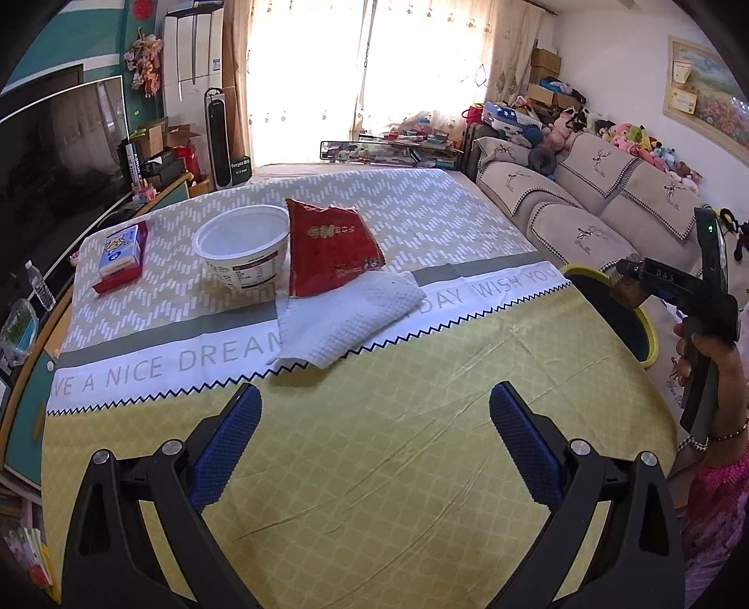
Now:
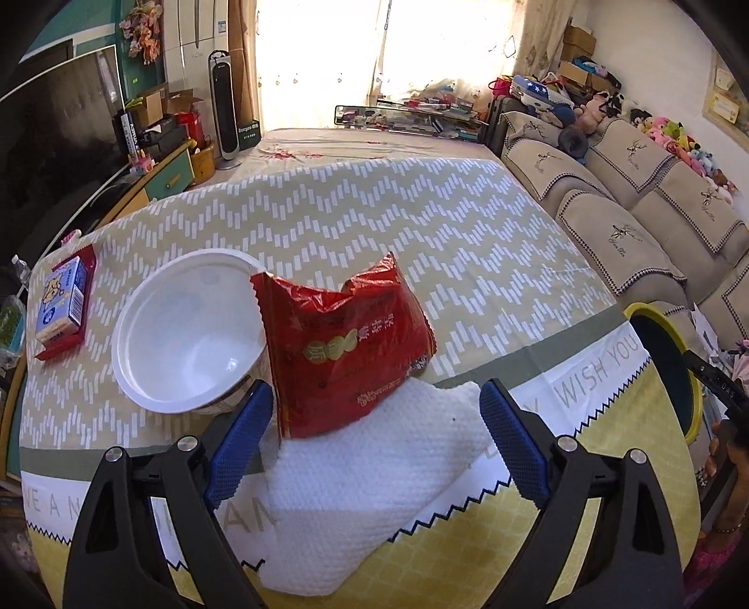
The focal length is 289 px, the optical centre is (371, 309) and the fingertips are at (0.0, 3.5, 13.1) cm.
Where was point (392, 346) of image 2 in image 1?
[355, 244]
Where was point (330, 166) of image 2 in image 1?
[319, 175]
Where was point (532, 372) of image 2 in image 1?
[454, 276]
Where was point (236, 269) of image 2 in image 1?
[269, 214]
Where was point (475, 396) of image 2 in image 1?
[410, 276]
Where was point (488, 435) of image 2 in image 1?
[420, 293]
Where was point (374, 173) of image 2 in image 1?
[349, 179]
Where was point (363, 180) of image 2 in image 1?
[341, 183]
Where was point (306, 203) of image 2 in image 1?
[304, 197]
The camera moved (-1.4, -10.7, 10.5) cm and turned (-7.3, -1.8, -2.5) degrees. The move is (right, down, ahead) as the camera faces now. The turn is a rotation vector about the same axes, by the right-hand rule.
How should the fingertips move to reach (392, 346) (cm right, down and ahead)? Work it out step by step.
In image 1: (355, 244)
Lens distortion: small
With the camera's turn undone = (355, 244) rotated by (7.3, 1.8, 2.5) degrees = (367, 204)
Parallax in y = 204 - 346 = -142 px
Pixels from centre = 204 - 309 = -105 px
Depth = (focal length × move down - pixels from centre × move ahead) / parallax = (289 × (-10.7) - (-105) × 10.5) / (-142) = (-3092.3 - (-1102.5)) / (-142) = -1989.8 / (-142) = 14.0 cm
Right of the camera = (x - centre x) × depth / focal length = (392 - 371) × 14.0 / 289 = 1.0 cm
Down from the camera = (y - centre y) × depth / focal length = (346 - 309) × 14.0 / 289 = 1.8 cm
Offset = (right, down, depth) - fingertips = (1.0, 1.8, 14.0) - (0.0, 3.5, 13.1) = (1.0, -1.7, 0.9) cm
Would the fingertips close on that exact spot? maybe
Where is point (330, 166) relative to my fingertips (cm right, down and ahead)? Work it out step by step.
In image 1: (319, 175)
Lens distortion: too large to triangulate
Depth ≈ 26.2 cm
Right of the camera ≈ -4.1 cm
Down from the camera ≈ -14.3 cm
Offset = (right, down, depth) - fingertips = (-4.1, -14.3, 26.2) - (0.0, 3.5, 13.1) = (-4.1, -17.8, 13.1) cm
Would the fingertips close on that exact spot? no
